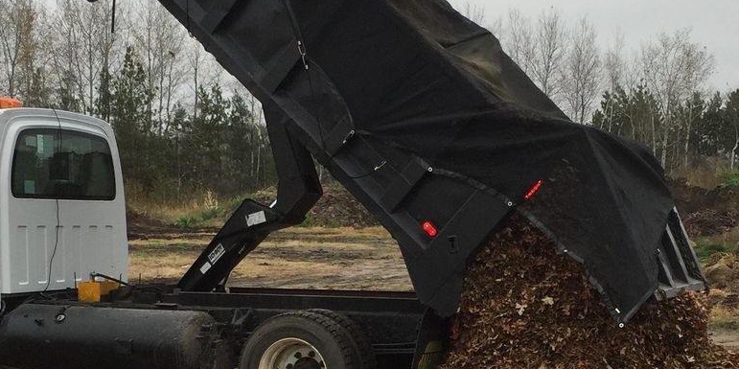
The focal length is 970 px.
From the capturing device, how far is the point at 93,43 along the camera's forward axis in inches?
1996

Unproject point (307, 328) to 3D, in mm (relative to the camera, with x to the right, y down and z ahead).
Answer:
(-424, 979, 6579)

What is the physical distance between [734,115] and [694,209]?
2362cm

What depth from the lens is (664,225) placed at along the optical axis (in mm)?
6536

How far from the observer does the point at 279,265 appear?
2327cm

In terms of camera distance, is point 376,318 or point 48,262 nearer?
point 376,318

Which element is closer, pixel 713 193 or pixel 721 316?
pixel 721 316

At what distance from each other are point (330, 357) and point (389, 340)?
1.68 feet

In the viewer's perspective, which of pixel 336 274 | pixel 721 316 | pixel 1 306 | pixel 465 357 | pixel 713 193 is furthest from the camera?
pixel 713 193

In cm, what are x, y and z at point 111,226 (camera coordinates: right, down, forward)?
(-236, 39, 889)

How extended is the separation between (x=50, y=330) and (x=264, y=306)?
166cm

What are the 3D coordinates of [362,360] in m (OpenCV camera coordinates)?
(-0.05, 1.19, 6.54)

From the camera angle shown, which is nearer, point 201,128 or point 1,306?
point 1,306

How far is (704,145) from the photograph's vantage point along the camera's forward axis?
6189 centimetres

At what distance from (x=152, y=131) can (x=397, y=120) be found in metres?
39.4

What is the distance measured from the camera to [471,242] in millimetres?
6223

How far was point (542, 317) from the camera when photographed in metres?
6.02

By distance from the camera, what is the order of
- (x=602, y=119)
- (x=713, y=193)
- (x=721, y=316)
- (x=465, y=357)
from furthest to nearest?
(x=602, y=119)
(x=713, y=193)
(x=721, y=316)
(x=465, y=357)

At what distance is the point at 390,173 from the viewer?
657cm

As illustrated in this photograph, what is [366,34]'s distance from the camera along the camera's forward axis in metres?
6.62

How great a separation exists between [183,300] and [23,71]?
1764 inches

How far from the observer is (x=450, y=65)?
650 centimetres

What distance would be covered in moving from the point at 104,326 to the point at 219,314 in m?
0.87
